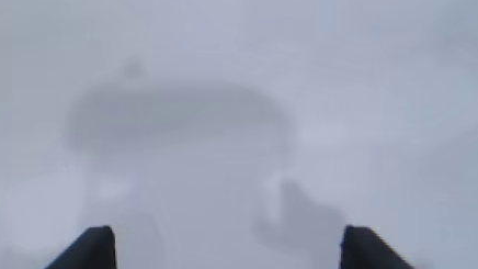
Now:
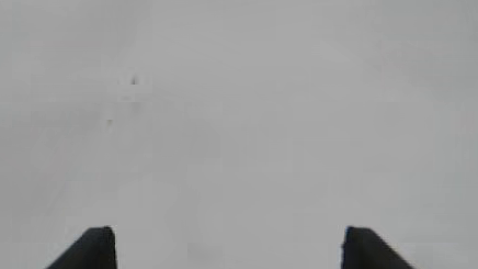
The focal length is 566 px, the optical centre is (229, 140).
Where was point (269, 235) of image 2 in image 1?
out of view
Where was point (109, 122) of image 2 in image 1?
out of view
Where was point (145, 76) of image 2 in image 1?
out of view
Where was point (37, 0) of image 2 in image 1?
out of view
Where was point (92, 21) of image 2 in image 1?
out of view
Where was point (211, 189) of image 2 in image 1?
out of view
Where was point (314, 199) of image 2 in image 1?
out of view
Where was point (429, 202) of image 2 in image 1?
out of view
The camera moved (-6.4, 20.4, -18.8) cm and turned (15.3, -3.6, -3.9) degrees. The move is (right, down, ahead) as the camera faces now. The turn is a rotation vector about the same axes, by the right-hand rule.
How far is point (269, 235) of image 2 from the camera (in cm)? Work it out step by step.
Match in image 1: out of view, so can't triangulate
Depth by eye ≈ 34.5 cm
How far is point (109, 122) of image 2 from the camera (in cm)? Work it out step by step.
Match in image 1: out of view, so can't triangulate
Depth by eye ≈ 39.0 cm
